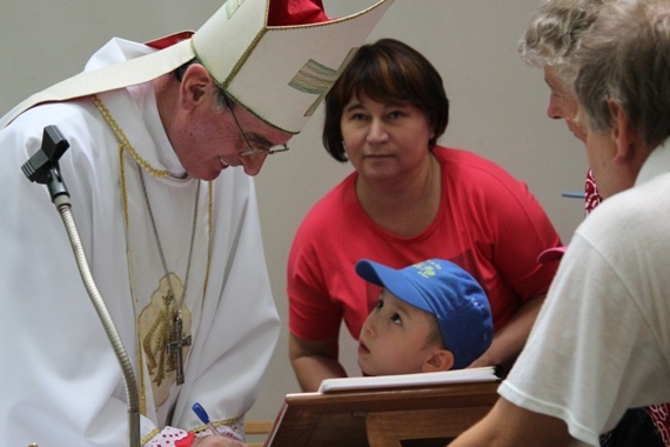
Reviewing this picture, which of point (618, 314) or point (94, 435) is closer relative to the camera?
point (618, 314)

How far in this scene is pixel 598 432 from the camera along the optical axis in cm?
277

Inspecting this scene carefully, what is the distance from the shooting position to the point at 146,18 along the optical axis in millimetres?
8384

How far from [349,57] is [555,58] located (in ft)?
2.29

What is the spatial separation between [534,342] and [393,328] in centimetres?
227

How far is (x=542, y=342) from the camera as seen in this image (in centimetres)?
283

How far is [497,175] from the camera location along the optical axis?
675cm

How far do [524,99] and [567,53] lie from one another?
3816 mm

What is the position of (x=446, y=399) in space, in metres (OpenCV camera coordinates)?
(0.22, 0.35, 3.98)

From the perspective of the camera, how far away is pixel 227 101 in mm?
5167

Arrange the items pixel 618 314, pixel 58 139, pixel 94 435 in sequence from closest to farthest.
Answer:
pixel 618 314, pixel 58 139, pixel 94 435

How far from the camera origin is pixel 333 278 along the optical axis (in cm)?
653

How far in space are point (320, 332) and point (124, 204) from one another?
5.45 ft

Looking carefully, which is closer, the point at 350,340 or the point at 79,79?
the point at 79,79

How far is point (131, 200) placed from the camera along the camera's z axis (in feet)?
17.2

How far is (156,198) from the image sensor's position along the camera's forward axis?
5.37 m

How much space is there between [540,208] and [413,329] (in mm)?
1670

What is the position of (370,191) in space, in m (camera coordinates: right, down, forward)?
(0.12, -0.11, 6.72)

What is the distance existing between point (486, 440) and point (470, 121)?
566cm

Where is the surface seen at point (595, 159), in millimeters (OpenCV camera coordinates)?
(415, -102, 3150)

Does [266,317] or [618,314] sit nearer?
[618,314]

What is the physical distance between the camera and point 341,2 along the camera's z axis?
8.40 metres

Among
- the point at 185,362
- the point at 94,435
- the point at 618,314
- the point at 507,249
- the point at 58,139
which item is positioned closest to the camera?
the point at 618,314
